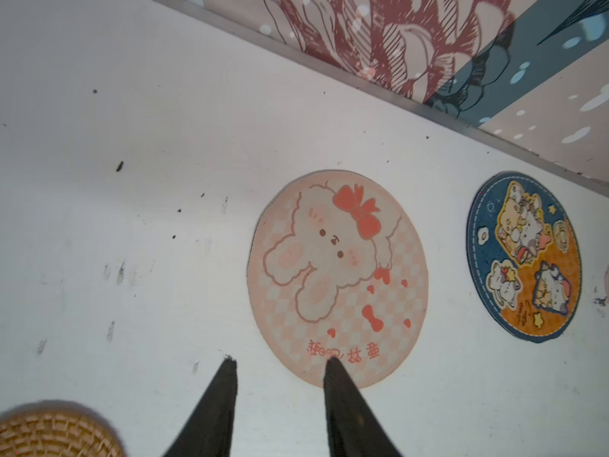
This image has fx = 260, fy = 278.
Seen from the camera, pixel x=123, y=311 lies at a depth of 17.0 centimeters.
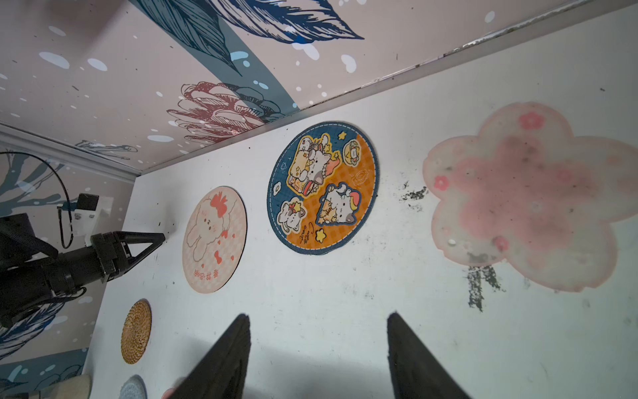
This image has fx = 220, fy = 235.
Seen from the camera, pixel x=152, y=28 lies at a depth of 29.7 centimeters.
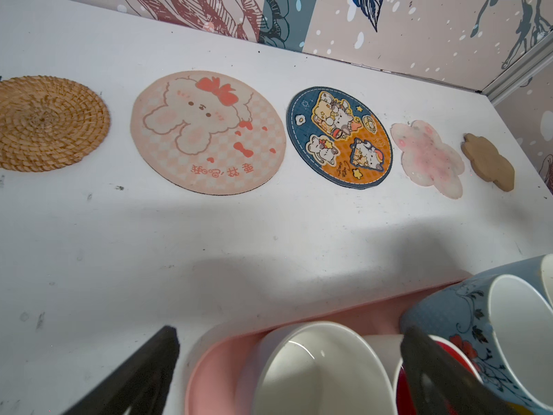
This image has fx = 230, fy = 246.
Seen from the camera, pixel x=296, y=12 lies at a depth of 39.4 centimeters.
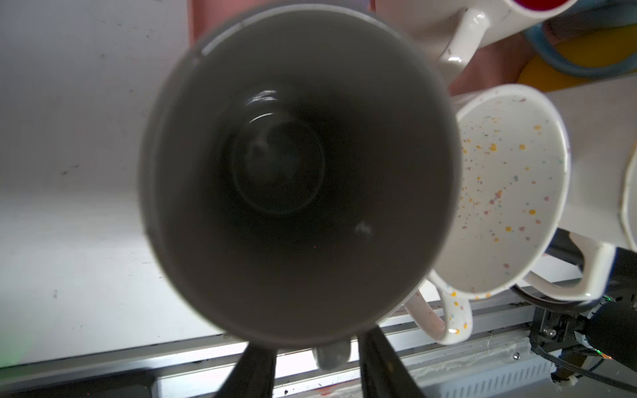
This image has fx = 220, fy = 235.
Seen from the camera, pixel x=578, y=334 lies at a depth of 29.2 centimeters.
